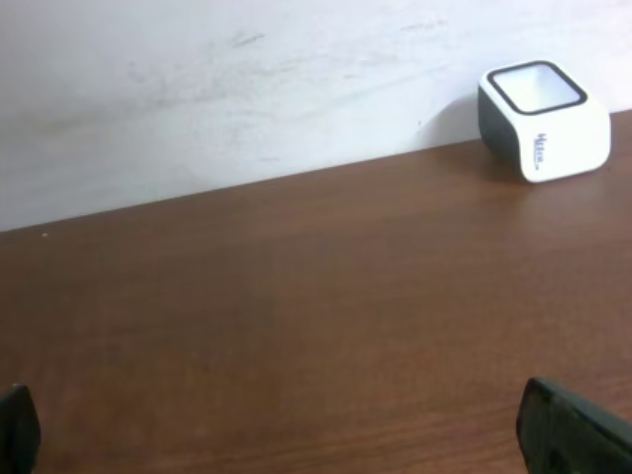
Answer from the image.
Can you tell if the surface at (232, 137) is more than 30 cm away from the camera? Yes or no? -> yes
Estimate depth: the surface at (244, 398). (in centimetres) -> approximately 32.2 cm
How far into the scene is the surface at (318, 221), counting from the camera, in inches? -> approximately 20.1 in
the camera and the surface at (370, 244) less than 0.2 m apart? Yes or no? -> no
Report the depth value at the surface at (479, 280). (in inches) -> approximately 15.3 in
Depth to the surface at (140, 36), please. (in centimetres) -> approximately 54.4 cm
